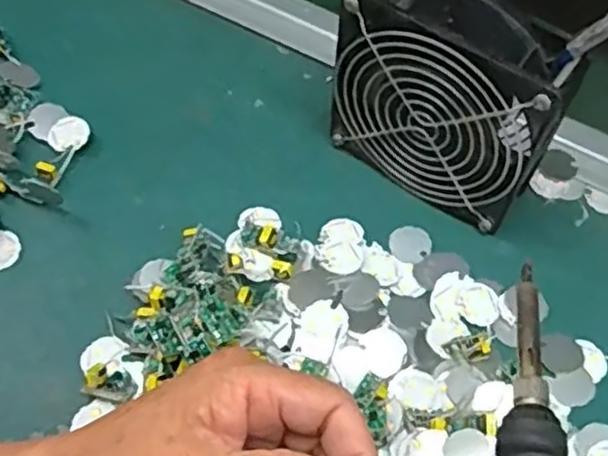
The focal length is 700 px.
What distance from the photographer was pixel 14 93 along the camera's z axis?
443mm

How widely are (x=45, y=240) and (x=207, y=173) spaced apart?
101mm

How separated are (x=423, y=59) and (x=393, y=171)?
0.278 ft

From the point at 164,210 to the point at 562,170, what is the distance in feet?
0.802

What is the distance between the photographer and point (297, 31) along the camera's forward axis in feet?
1.626

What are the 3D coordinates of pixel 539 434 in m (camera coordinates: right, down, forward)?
(0.077, 0.067, 0.223)

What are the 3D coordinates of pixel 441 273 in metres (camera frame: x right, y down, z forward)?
(0.078, 0.026, 0.394)

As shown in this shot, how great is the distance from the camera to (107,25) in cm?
49.6

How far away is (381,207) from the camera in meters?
0.416

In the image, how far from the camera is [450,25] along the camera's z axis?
33.7 centimetres

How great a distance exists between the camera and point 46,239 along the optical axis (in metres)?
0.403

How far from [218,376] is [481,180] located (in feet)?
0.664

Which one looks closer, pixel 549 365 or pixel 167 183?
pixel 549 365

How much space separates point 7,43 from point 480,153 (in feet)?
1.044

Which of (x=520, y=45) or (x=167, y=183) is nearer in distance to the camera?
(x=520, y=45)

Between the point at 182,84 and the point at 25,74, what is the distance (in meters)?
0.100

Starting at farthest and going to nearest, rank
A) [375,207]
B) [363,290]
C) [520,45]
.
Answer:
1. [375,207]
2. [363,290]
3. [520,45]

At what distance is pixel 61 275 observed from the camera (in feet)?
1.277

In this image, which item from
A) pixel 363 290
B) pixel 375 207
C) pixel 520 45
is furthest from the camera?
pixel 375 207

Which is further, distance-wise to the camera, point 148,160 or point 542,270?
point 148,160

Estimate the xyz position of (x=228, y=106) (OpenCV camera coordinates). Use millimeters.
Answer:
(-49, -79, 460)

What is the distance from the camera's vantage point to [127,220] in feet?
1.333

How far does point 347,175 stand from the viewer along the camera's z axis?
0.429m
